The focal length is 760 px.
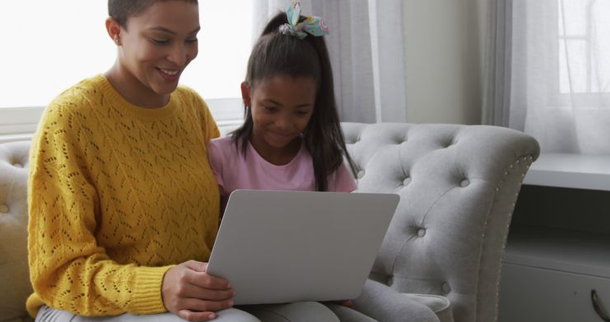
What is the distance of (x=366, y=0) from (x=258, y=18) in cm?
39

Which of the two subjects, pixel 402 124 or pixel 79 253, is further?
pixel 402 124

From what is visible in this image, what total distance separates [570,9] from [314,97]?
165 centimetres

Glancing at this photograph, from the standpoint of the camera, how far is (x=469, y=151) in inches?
69.1

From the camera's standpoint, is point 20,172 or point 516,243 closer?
point 20,172

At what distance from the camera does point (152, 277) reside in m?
1.18

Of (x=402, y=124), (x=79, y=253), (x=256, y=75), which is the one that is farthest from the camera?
(x=402, y=124)

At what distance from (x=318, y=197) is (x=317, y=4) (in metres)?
1.36

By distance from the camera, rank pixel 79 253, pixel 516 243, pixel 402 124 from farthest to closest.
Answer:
pixel 516 243 > pixel 402 124 > pixel 79 253

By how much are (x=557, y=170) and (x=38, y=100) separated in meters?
1.52

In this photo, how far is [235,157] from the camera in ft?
5.06

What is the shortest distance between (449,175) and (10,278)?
97 cm

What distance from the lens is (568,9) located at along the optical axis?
2.78 m

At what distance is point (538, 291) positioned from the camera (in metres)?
2.20

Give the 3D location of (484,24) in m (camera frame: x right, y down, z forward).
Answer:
(0.76, -0.57, 3.16)

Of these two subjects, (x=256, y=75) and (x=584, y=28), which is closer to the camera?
(x=256, y=75)

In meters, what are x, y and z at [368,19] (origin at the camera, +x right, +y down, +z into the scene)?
(0.21, -0.47, 2.48)

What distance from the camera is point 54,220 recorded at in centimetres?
122

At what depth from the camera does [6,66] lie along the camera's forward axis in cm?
211

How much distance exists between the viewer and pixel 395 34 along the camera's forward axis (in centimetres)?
260

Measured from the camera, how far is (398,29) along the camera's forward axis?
2.61m

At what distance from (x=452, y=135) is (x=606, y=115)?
108 centimetres

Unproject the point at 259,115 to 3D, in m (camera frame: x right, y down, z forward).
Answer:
(-0.09, -0.09, 1.48)
